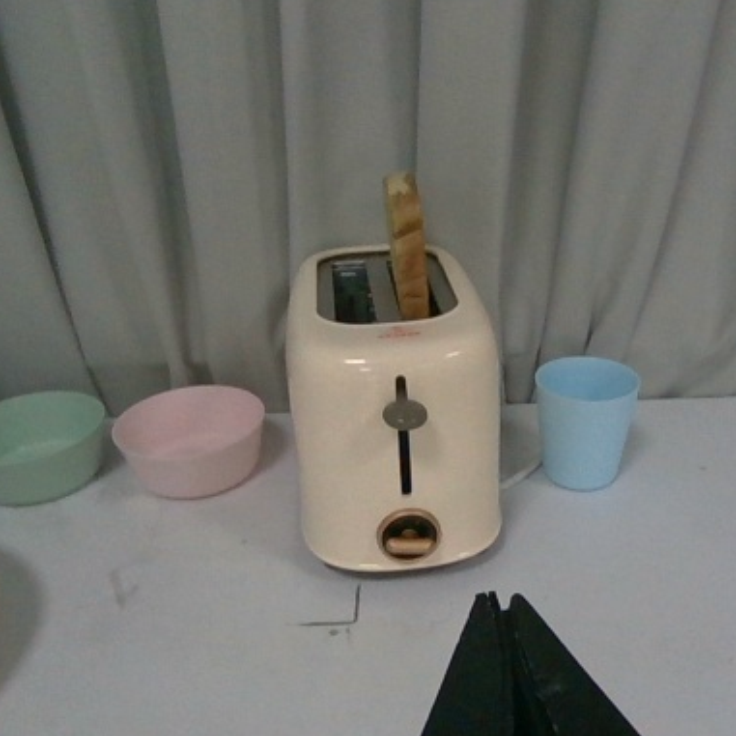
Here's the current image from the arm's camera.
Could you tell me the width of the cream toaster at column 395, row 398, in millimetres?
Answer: 125 millimetres
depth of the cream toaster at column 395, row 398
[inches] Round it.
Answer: 17 inches
